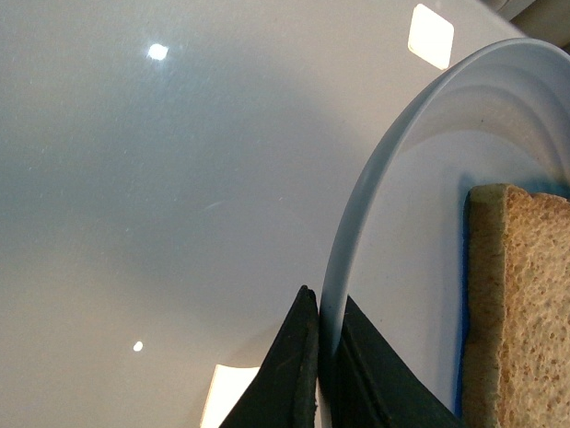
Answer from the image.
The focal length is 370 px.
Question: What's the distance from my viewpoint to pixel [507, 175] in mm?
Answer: 157

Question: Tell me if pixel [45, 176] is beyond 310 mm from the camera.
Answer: no

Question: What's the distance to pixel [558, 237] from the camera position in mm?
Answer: 153

